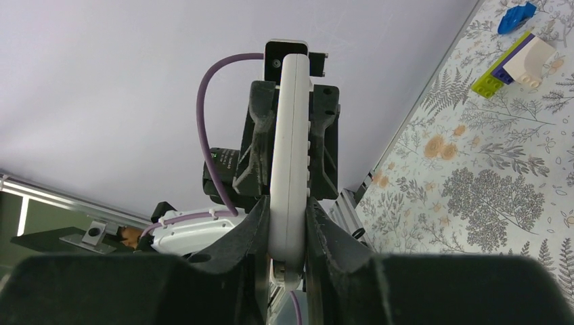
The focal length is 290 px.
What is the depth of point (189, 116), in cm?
69.5
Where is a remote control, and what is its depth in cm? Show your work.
Position in the image: (291, 149)
Opposite edges: (271, 171), (308, 172)
Size in pixels = sqrt((308 - 271)^2 + (172 - 171)^2) = 37 px
Actual size ≈ 1.7 cm
Distance = focal length * actual size / size in pixels = 290 * 1.7 / 37 = 13.3 cm
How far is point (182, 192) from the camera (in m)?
0.78
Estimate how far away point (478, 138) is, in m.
0.44
